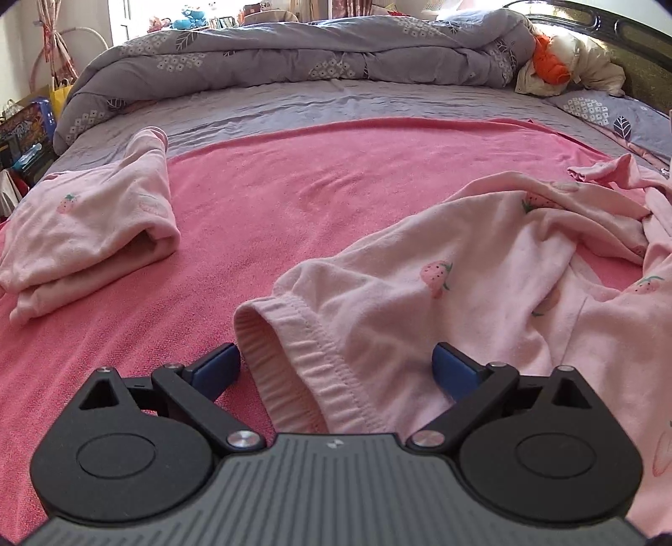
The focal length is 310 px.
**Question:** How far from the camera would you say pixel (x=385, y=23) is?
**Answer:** 770 millimeters

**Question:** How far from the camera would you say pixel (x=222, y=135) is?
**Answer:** 451 millimeters

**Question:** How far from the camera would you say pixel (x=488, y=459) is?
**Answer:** 50 millimeters

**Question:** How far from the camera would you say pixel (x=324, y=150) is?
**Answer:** 371 millimeters

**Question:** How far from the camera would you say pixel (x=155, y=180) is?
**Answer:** 222 millimeters

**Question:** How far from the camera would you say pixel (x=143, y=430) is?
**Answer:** 55 millimeters

